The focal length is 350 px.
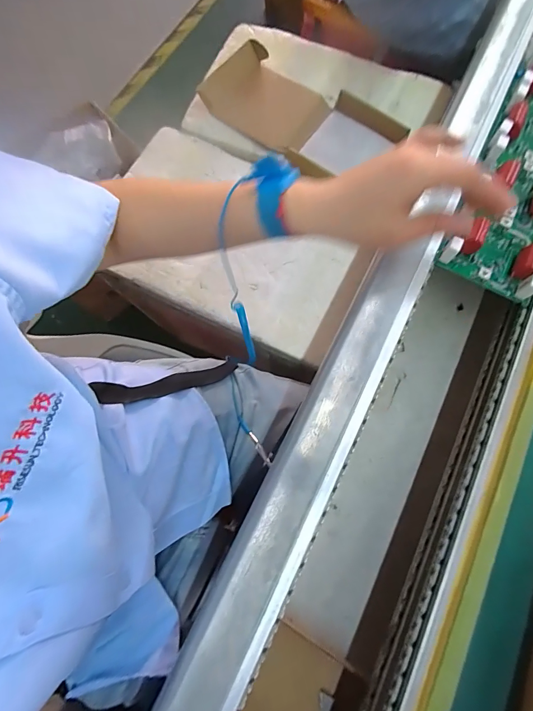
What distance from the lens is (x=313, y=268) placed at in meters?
0.56

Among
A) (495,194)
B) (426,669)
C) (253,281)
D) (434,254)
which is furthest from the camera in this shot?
(253,281)

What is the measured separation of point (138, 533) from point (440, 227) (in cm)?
35.1

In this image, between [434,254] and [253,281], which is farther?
[253,281]

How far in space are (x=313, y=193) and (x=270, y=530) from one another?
0.24 metres

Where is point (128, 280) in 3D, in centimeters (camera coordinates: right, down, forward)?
(-21.7, -12.3, 58.8)

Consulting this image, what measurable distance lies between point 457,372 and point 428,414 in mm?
62

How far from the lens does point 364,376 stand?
0.917ft

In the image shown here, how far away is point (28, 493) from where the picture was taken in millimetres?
217

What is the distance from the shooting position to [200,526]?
1.362 ft

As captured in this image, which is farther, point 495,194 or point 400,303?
point 400,303

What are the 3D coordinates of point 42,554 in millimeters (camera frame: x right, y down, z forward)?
(-128, 114, 228)

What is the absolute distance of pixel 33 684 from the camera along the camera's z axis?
0.23m

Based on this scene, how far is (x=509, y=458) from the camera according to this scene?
26.3 cm

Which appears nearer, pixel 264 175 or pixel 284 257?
pixel 264 175

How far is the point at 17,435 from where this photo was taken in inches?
7.97

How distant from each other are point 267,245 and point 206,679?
0.51 m

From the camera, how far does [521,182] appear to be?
1.073ft

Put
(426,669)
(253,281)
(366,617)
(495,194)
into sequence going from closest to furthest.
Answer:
(495,194) < (426,669) < (366,617) < (253,281)

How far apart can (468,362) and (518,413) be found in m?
0.13

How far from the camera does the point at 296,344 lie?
0.53 meters

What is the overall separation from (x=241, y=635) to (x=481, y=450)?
0.724 feet

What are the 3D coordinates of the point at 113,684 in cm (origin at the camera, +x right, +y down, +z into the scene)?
(-14.5, 31.8, 38.4)
